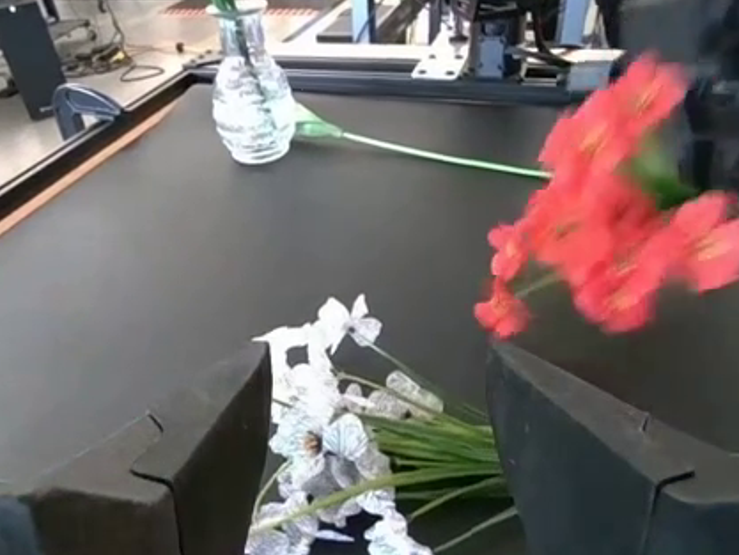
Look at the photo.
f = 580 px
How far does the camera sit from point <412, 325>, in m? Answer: 0.348 m
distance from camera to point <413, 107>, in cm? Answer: 60.7 cm
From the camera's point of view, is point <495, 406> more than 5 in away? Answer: no
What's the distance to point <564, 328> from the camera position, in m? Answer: 0.340 m
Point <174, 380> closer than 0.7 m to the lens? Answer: yes
